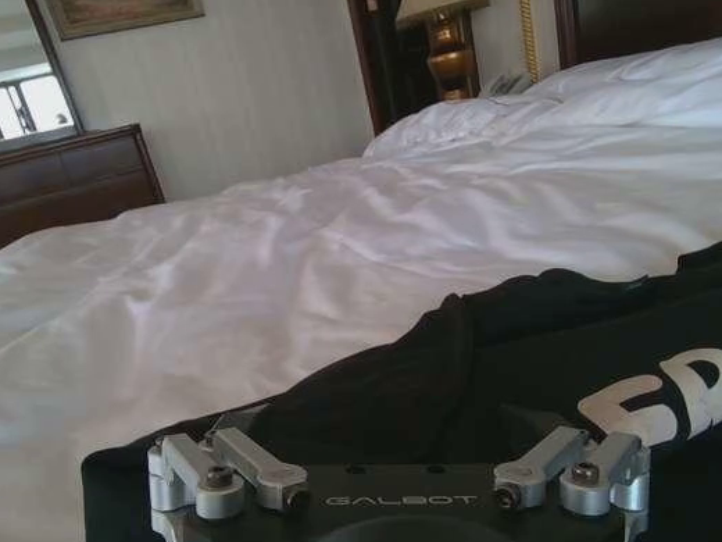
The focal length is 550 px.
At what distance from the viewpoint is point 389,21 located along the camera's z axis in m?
3.548

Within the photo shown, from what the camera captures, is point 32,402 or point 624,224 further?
point 624,224

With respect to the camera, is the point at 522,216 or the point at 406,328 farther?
the point at 522,216

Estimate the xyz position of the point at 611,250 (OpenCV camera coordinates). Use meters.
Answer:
(0.202, -0.016, 0.444)

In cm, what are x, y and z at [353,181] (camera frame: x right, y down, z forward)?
(-1.5, -17.2, 106.6)

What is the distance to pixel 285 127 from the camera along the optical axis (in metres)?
3.553

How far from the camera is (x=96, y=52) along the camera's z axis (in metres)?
2.985

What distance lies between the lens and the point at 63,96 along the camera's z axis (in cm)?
290.4

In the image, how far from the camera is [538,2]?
7.513 ft

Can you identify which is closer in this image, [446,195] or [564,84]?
[446,195]

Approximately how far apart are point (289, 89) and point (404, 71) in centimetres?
77.4

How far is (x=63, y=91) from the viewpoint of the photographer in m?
2.892

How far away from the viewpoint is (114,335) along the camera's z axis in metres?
0.494

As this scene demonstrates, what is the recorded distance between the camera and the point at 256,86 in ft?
11.231

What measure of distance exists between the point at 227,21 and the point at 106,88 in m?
0.808

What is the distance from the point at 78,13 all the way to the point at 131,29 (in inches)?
10.38

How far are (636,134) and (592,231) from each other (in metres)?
0.434
